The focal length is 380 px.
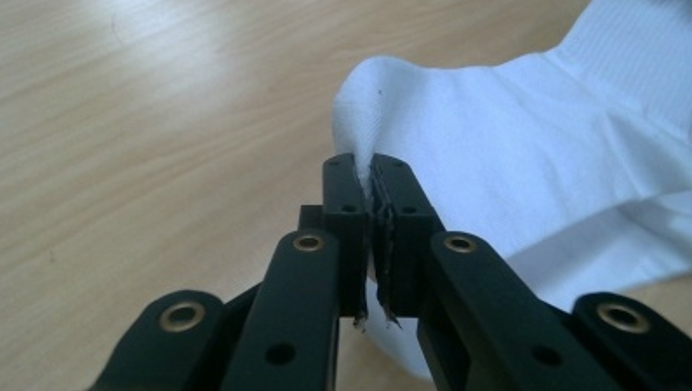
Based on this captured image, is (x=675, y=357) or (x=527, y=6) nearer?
(x=675, y=357)

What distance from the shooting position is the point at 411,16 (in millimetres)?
286

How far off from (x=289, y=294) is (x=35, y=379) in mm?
159

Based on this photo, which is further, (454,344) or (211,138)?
(211,138)

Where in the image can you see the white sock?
(506, 136)

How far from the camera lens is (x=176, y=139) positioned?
21.8 centimetres

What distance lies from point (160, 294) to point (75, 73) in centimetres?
17.2

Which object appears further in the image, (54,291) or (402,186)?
(54,291)

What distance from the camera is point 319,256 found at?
0.241 feet

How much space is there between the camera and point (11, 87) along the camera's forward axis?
0.234 metres

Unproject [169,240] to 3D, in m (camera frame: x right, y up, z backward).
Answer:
(-0.088, -0.022, -0.185)

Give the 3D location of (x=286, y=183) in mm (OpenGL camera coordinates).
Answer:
(-33, 7, -205)

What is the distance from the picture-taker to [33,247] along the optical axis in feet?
0.591

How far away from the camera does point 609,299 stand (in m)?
0.063

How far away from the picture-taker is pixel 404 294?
87mm

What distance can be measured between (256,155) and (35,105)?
14.5 centimetres

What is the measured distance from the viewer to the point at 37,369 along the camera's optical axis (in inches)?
6.04

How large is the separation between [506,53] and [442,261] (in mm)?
245
